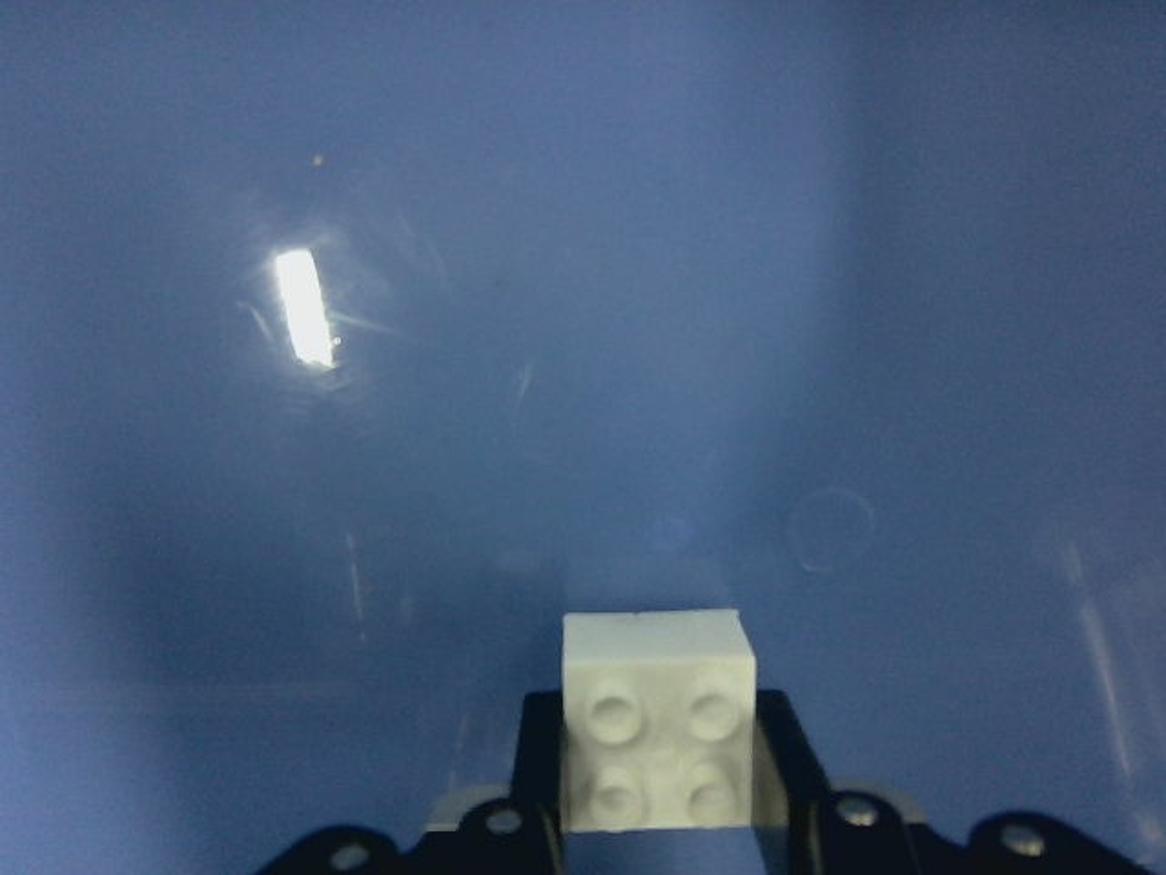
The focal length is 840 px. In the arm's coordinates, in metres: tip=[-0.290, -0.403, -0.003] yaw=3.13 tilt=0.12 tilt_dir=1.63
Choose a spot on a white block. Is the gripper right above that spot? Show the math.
White block: pixel (658, 684)
Spot straight below the gripper: (653, 744)
Error right in the image ≈ 0.000 m
Error up in the image ≈ 0.021 m
Image right, in the arm's axes = (cos(yaw), sin(yaw)) = (cos(3.13), sin(3.13)) = (-1.000, 0.012)
Image up, in the arm's axes = (-sin(yaw), cos(yaw)) = (-0.012, -1.000)
Move = error right × image right + error up × image up = 0.000 × (-1.000, 0.012) + 0.021 × (-0.012, -1.000) = (0.000, -0.021) m
Goal = tip + move = (-0.290, -0.403) + (0.000, -0.021) = (-0.290, -0.424) m
Length of the move = √(0.000² + (-0.021)²) = 0.021 m
Lined up (within 0.02 m)? 0.021 ≥ 0.02, so no
